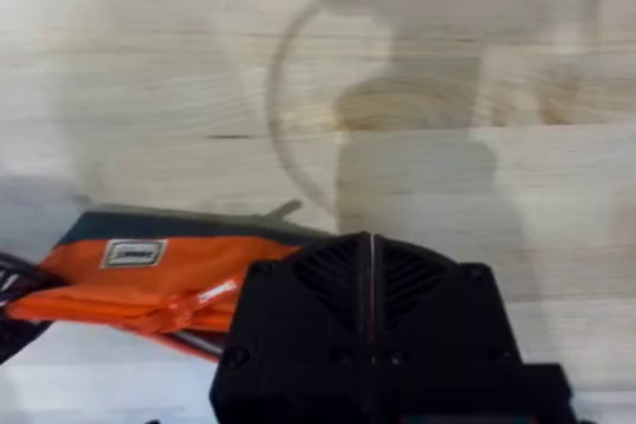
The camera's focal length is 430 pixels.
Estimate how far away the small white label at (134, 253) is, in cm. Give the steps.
True size ≈ 3.6 cm
Edges: (106, 253), (163, 253)
Apparent size = 163 - 106 = 57 px
Depth = focal length · true size / apparent size = 430 · 3.6 / 57 = 27.2 cm
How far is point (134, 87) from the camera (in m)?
0.29
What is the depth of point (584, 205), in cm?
31.4
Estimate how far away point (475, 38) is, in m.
0.28
